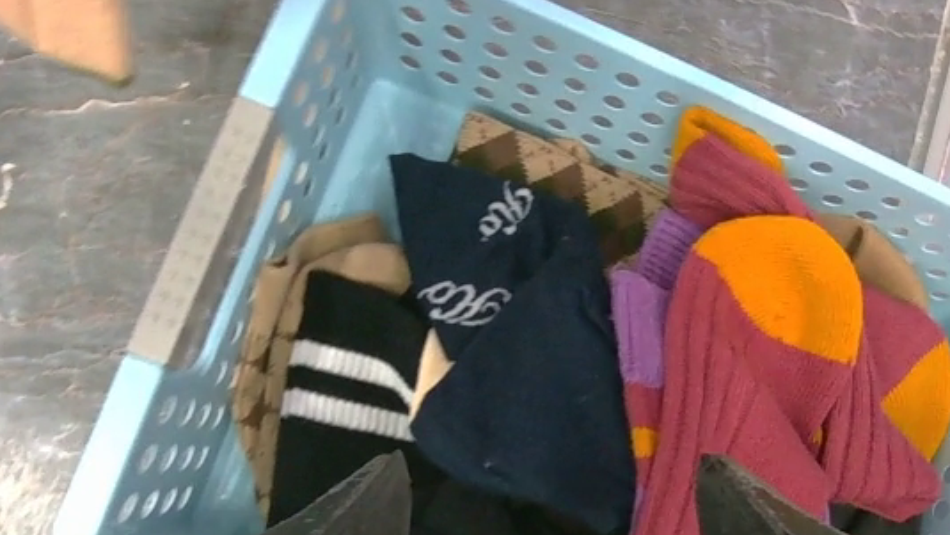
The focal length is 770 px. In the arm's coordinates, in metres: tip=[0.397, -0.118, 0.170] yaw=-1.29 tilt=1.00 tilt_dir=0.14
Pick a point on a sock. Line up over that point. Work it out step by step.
Sock: pixel (483, 224)
Spot straight below the gripper: (487, 463)
Error right in the image ≈ 0.000 m
Error up in the image ≈ 0.085 m
Image right, in the arm's axes = (cos(yaw), sin(yaw)) = (cos(-1.29), sin(-1.29)) = (0.277, -0.961)
Image up, in the arm's axes = (-sin(yaw), cos(yaw)) = (0.961, 0.277)
Move = error right × image right + error up × image up = 0.000 × (0.277, -0.961) + 0.085 × (0.961, 0.277) = (0.082, 0.024) m
New position = tip + move = (0.397, -0.118) + (0.082, 0.024) = (0.479, -0.094) m
Distance to move = √(0.082² + 0.024²) = 0.085 m
Already lined up (within 0.02 m)? 0.085 ≥ 0.02, so no
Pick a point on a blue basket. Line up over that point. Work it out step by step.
Blue basket: pixel (405, 41)
Spot straight below the gripper: (487, 463)
Error right in the image ≈ -0.030 m
Error up in the image ≈ 0.150 m
Image right, in the arm's axes = (cos(yaw), sin(yaw)) = (cos(-1.29), sin(-1.29)) = (0.277, -0.961)
Image up, in the arm's axes = (-sin(yaw), cos(yaw)) = (0.961, 0.277)
Move = error right × image right + error up × image up = -0.030 × (0.277, -0.961) + 0.150 × (0.961, 0.277) = (0.136, 0.070) m
New position = tip + move = (0.397, -0.118) + (0.136, 0.070) = (0.533, -0.048) m
Distance to move = √(0.136² + 0.070²) = 0.153 m
Already lined up (within 0.02 m)? 0.153 ≥ 0.02, so no
